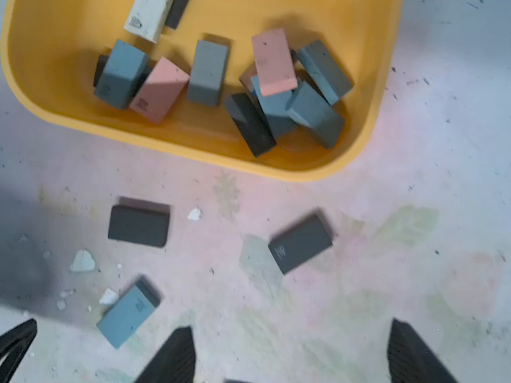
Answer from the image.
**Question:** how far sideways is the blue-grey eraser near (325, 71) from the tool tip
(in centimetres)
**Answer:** Right: 2.9cm

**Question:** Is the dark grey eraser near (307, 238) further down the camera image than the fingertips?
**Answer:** No

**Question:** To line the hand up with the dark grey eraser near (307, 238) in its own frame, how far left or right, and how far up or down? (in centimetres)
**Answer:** Right: 1.8cm / down: 9.4cm

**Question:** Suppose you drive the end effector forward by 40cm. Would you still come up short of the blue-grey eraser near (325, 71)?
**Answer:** No

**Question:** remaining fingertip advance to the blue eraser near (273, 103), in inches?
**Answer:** 6.8in

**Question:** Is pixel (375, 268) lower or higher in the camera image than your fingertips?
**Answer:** Higher

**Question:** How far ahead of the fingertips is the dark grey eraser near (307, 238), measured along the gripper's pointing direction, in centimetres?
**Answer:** 14.5cm

